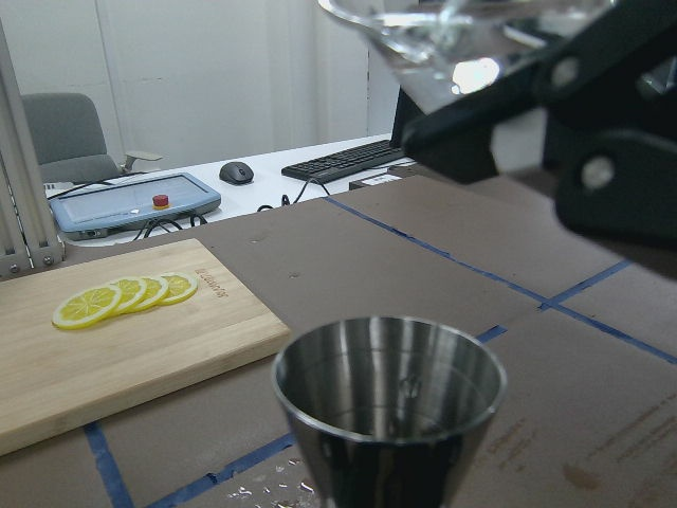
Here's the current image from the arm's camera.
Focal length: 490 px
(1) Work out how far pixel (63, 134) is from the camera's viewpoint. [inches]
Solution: 73 inches
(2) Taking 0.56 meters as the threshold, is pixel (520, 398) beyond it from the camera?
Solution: no
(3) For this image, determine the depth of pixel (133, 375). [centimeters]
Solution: 36 centimeters
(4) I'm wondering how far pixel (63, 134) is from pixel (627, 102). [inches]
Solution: 84 inches
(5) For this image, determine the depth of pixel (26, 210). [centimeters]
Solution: 52 centimeters
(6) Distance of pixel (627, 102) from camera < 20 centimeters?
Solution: yes
